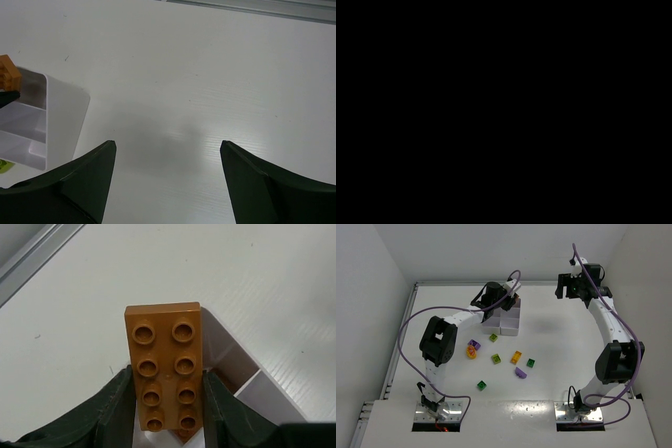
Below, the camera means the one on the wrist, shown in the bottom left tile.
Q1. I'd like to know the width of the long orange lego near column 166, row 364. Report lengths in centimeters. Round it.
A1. My estimate is 3 cm.

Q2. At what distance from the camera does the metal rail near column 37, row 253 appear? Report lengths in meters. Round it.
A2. Approximately 0.37 m.

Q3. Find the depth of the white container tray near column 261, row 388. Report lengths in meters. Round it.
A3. That's 0.17 m.

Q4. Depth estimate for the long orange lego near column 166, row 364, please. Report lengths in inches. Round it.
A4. 5 in from the camera.

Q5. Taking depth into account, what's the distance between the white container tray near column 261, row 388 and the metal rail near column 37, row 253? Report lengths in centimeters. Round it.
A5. Roughly 32 cm in a straight line.

